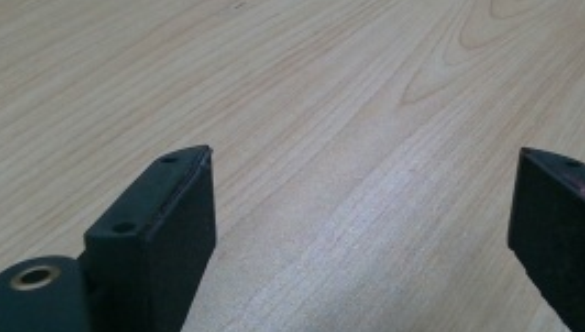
Tell me the distance from the camera to pixel (515,159).
A: 6.2 inches
B: 13.0 inches
Answer: A
what depth is pixel (306,141) at
A: 6.7 inches
B: 4.2 inches
Answer: A
Camera distance of pixel (544,161)?
A: 3.4 inches
B: 2.2 inches
Answer: A
How far away does pixel (484,192) sit from the point where this was shot?
A: 5.9 inches
B: 10.5 inches
Answer: A
Guess how far pixel (25,53) is from the lens.
A: 20.0 inches
B: 8.8 inches
C: 13.3 inches
Answer: B
